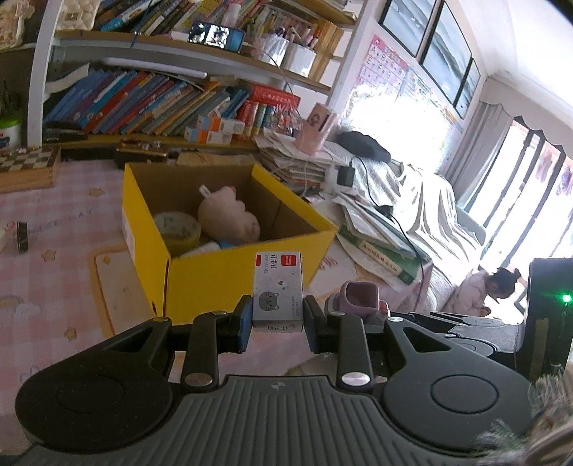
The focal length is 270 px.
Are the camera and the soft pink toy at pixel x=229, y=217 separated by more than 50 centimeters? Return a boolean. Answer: False
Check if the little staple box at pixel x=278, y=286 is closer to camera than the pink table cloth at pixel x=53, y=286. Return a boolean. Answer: True
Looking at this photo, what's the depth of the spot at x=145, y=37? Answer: About 46.1 centimeters.
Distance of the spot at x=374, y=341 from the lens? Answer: About 9.0 centimeters.
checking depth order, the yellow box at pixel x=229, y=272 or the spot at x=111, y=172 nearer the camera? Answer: The yellow box at pixel x=229, y=272.
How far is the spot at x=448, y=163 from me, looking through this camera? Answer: About 291.7 centimeters.
